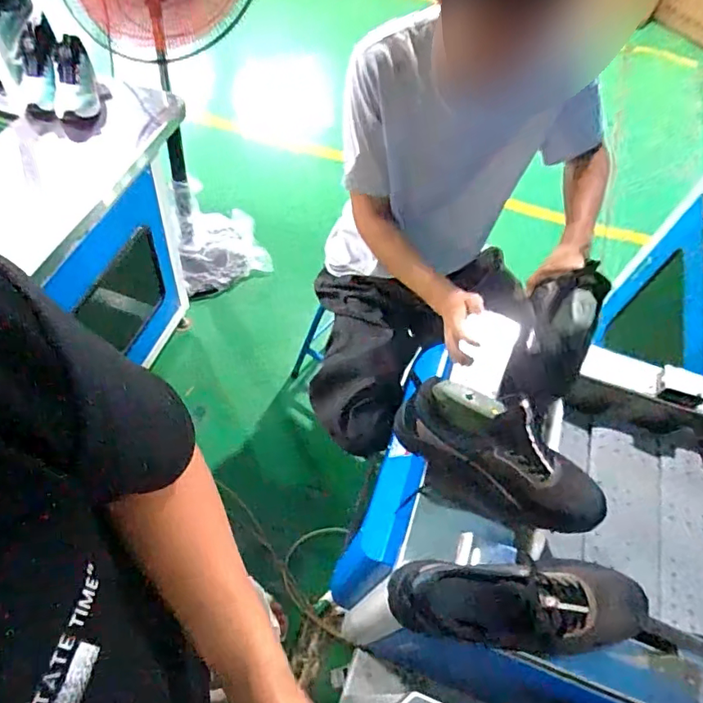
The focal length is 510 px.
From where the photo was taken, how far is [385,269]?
1187 mm

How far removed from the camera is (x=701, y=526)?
0.967m

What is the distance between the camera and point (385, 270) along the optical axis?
3.894 feet

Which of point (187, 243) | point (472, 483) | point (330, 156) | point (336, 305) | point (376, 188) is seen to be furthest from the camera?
point (330, 156)

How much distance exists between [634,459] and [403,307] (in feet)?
1.732

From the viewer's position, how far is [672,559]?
2.996 ft

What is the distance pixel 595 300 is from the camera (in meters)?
0.908

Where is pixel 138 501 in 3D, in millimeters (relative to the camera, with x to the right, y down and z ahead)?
(-158, 111, 353)

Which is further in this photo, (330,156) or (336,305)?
(330,156)

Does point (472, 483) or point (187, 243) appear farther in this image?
point (187, 243)

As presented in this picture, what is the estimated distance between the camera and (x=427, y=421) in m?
0.810

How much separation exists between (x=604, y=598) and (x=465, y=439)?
287 millimetres

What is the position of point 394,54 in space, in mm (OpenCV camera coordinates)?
(63, -493, 920)

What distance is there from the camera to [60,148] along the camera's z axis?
1262 mm

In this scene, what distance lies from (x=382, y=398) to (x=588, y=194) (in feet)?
1.822

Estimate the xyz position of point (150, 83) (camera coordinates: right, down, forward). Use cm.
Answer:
(-53.6, -70.3, 135.1)

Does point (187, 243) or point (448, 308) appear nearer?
point (448, 308)

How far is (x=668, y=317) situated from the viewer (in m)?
1.601

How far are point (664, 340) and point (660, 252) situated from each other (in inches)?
10.29

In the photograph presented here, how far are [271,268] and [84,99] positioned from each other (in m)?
0.936

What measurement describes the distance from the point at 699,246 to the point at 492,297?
64.3 cm

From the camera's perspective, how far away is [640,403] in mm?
1050

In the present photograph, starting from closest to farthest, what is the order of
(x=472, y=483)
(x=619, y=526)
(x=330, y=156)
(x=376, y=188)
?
(x=472, y=483)
(x=619, y=526)
(x=376, y=188)
(x=330, y=156)
